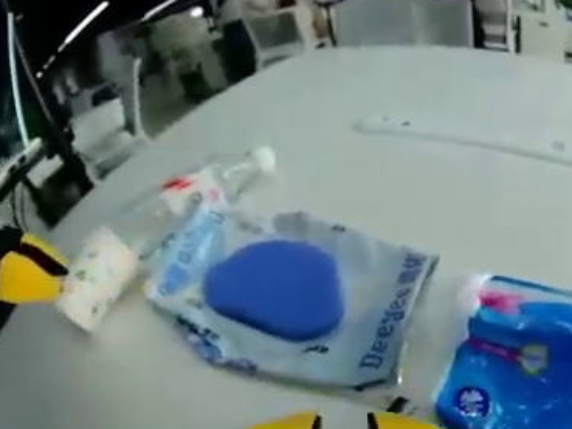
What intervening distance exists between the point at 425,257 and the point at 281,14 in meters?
2.554

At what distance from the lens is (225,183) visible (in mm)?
301

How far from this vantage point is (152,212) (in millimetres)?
284

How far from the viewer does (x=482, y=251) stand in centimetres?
20.4

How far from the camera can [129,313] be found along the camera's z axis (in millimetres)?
259

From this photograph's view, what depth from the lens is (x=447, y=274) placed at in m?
0.198

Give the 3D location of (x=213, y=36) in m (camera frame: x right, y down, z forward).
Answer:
(-0.979, -2.282, 3.674)

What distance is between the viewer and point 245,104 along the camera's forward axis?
63.2 centimetres

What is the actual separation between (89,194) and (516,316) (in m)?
0.651

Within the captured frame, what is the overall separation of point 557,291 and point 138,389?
298mm

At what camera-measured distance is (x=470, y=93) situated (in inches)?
17.30

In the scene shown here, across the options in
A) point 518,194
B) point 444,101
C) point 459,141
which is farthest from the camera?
point 444,101

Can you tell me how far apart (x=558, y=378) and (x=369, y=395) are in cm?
10.7

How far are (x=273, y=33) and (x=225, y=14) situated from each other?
97.4 centimetres

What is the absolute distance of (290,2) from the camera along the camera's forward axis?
7.091 ft

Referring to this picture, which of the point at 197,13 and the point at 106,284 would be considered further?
the point at 197,13

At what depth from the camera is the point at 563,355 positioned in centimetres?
11.3

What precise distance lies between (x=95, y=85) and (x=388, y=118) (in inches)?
184.33

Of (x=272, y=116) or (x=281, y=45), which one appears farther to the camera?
(x=281, y=45)

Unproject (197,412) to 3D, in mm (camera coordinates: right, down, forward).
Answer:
(-59, 119, 171)

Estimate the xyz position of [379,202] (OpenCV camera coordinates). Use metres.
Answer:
(0.080, -0.012, 0.278)

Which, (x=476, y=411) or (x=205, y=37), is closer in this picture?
(x=476, y=411)

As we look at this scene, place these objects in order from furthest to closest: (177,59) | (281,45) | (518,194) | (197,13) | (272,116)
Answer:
(177,59) → (197,13) → (281,45) → (272,116) → (518,194)
